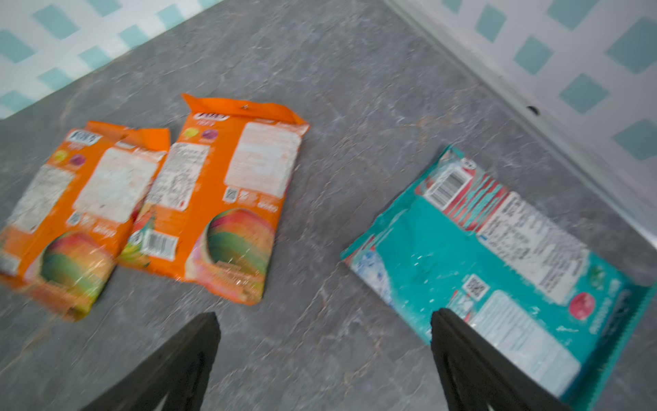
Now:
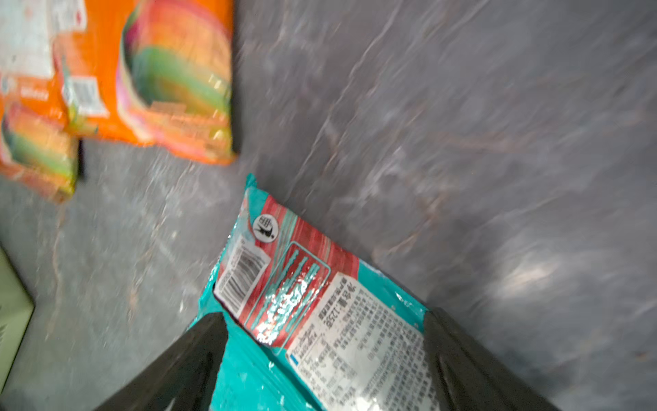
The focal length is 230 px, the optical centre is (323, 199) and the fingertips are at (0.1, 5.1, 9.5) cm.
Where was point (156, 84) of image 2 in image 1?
[225, 252]
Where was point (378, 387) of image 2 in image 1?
out of view
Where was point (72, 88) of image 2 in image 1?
[146, 236]
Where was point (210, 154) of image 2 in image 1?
[242, 296]
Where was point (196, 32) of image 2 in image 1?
[261, 233]
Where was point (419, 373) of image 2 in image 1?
out of view
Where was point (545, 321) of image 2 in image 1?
out of view
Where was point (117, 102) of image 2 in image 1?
[189, 255]
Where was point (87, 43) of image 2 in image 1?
[181, 217]
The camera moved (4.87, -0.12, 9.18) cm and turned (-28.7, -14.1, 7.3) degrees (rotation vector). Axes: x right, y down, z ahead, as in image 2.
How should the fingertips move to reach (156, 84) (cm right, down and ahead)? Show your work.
Same point in image 1: (225, 252)
Lens distortion: small
With the camera's turn undone = (225, 252) rotated by (28.7, 14.1, -7.3) degrees = (287, 142)
Parallax in x = 287 - 156 = 131 px
Pixels from centre = 287 - 323 = -36 px
Depth = (focal length * move right - pixels from centre * move ahead) / parallax = (230 * 4.87 - (-36) * 9.18) / 131 = (1120.1 - (-330.48)) / 131 = 1450.58 / 131 = 11.1 cm
Right of the camera ~ -8.1 cm
Down from the camera ~ -5.1 cm
Offset = (right, down, depth) - fingertips = (-8.1, -5.1, 11.1) - (0.1, 5.1, 9.5) = (-8.2, -10.2, 1.6) cm
Would closing now pinch that exact spot? no
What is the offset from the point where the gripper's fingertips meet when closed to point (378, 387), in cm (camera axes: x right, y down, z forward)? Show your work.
Same point in image 1: out of view, so can't triangulate
Depth ~ 8.8 cm
Right of the camera ~ 2.1 cm
Down from the camera ~ 6.7 cm
Offset = (right, down, depth) - fingertips = (2.1, 6.7, 8.8) - (0.1, 5.1, 9.5) = (2.0, 1.6, -0.7) cm
Would closing now pinch that exact spot? maybe
